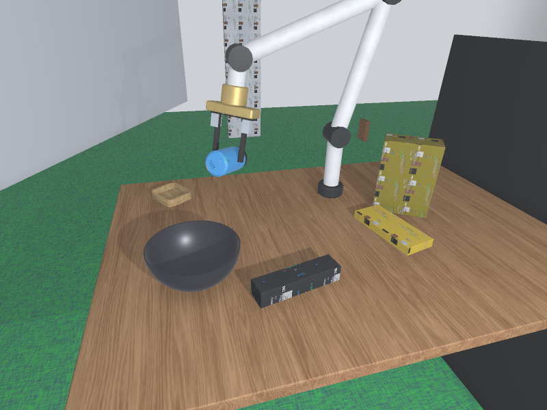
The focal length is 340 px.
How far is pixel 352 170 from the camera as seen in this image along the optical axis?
1.29m

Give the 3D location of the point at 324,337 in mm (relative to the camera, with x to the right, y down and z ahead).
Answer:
(92, 240, 620)

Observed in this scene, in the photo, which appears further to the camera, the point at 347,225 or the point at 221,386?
the point at 347,225

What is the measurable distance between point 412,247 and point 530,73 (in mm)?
635

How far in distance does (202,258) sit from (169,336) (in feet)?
0.71

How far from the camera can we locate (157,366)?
22.17 inches

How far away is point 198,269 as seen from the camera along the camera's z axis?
771 mm

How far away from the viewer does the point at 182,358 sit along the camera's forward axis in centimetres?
57.7

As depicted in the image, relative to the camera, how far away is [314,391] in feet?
4.36

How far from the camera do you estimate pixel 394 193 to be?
39.00 inches

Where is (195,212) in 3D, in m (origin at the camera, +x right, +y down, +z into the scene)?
(-0.226, 0.021, 0.999)

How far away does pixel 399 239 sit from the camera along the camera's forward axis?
85.7cm

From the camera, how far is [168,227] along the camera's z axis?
77.5 cm

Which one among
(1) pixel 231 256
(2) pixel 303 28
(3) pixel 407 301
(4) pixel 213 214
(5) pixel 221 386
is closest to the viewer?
(5) pixel 221 386

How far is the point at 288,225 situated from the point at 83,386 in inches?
22.87

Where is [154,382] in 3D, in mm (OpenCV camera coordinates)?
(-186, 279, 539)

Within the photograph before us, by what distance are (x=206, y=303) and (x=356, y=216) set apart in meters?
0.50

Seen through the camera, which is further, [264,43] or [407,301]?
[264,43]

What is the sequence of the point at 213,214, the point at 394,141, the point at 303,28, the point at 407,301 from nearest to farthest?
the point at 407,301
the point at 303,28
the point at 394,141
the point at 213,214

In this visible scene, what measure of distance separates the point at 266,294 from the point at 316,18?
68.1cm

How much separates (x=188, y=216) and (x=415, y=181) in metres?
0.65

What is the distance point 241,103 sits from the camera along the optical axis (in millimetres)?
907
